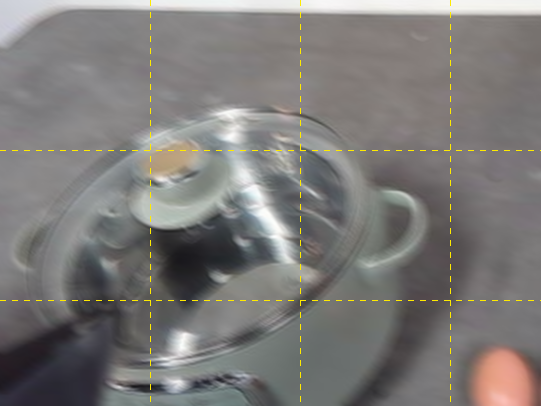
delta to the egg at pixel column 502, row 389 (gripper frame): 8.4 centimetres right, 22.0 centimetres down and 27.3 centimetres forward
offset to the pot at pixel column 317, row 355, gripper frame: 3.6 centimetres left, 18.8 centimetres down and 26.5 centimetres forward
